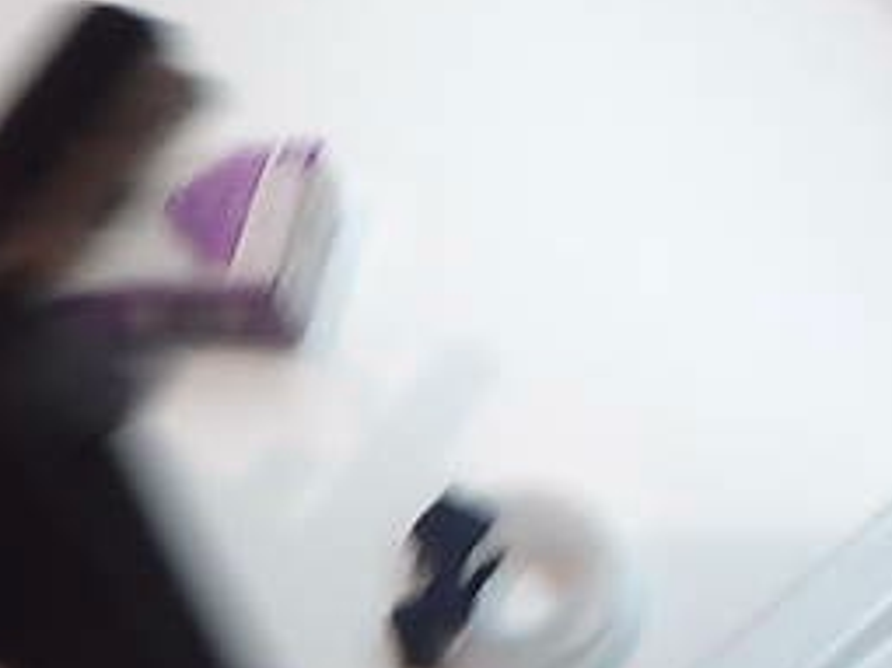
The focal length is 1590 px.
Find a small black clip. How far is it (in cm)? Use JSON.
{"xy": [452, 526], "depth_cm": 37.1}
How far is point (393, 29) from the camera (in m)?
0.52
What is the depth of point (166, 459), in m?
0.42
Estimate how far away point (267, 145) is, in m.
0.50
